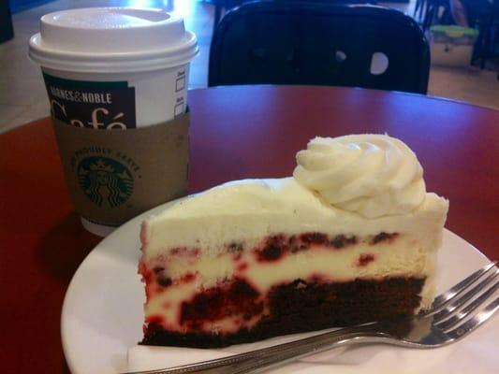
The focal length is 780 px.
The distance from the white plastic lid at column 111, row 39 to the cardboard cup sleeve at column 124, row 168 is 7.0 cm.
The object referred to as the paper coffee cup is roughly 11.2 cm long.
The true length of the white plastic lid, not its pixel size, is 8.4 cm.
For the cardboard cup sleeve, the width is 6.8 cm.
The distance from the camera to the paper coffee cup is 40.2 cm.
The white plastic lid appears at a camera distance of 39.3 cm.
